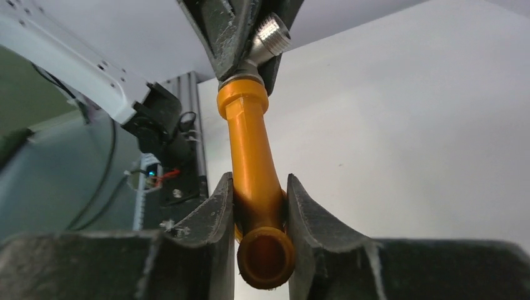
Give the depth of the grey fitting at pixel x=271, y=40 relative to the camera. Approximately 14.1 cm.
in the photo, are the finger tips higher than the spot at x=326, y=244 Yes.
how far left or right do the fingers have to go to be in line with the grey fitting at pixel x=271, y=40 It comes to 0.4 cm right.
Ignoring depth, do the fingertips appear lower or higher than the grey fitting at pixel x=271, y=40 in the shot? The fingertips are lower in the shot.
